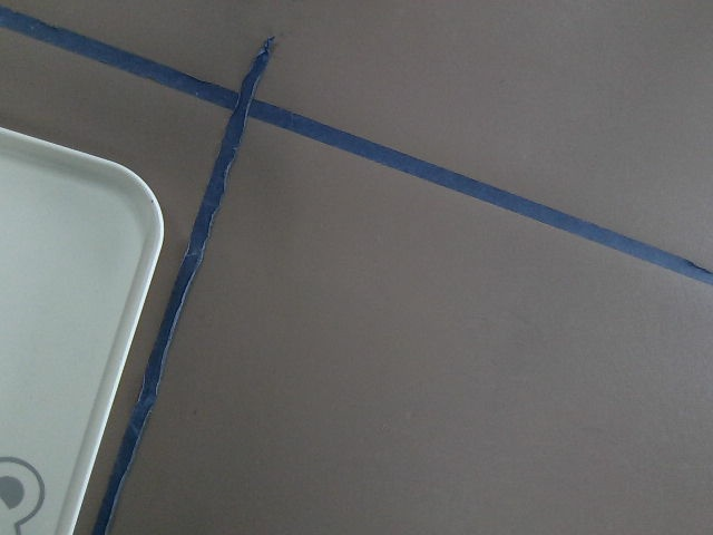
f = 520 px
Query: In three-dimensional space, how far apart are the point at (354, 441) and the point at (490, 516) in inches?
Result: My estimate is 3.8 inches.
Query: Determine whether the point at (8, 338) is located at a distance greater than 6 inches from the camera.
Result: Yes
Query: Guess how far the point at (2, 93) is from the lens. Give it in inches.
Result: It's about 10.1 inches away.
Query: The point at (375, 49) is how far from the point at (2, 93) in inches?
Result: It comes to 7.6 inches.
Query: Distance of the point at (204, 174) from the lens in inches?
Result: About 10.8 inches from the camera.
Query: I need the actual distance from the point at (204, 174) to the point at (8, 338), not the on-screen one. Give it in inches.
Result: Best guess: 5.0 inches.
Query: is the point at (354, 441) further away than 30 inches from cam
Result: No
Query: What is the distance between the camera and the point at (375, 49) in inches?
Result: 11.4 inches or so.
